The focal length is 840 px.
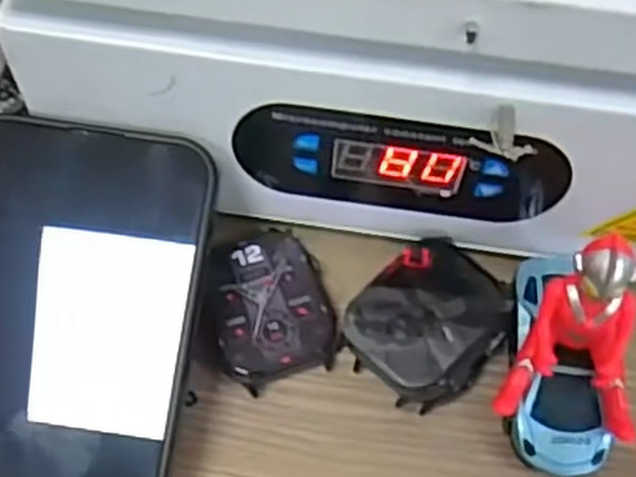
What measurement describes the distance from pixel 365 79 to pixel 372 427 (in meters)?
0.111

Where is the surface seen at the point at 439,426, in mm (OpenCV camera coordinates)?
(38, 59, 264)

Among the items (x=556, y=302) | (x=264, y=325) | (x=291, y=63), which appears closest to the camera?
(x=291, y=63)

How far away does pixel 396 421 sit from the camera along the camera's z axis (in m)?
0.266

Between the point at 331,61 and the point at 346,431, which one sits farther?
the point at 346,431

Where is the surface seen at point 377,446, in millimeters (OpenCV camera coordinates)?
(19, 65, 262)

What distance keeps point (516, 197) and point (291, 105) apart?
0.099m

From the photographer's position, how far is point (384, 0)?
18.7 centimetres

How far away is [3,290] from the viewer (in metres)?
0.239

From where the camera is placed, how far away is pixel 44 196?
24.2cm

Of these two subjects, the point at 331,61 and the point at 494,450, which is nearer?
the point at 331,61

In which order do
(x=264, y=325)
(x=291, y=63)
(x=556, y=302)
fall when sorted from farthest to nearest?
(x=264, y=325)
(x=556, y=302)
(x=291, y=63)

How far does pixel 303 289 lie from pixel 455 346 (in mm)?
52

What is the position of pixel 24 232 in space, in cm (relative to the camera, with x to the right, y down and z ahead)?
(-8.4, -0.2, 24.2)

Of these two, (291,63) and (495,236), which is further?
(495,236)

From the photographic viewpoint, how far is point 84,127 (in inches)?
9.54

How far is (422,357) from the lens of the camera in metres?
0.250

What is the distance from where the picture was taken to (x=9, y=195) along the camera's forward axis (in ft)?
0.789

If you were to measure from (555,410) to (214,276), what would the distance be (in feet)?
0.374

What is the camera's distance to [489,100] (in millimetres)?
215

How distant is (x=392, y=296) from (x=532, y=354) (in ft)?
0.146

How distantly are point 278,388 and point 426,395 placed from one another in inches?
1.89

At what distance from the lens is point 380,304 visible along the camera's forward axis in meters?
0.255
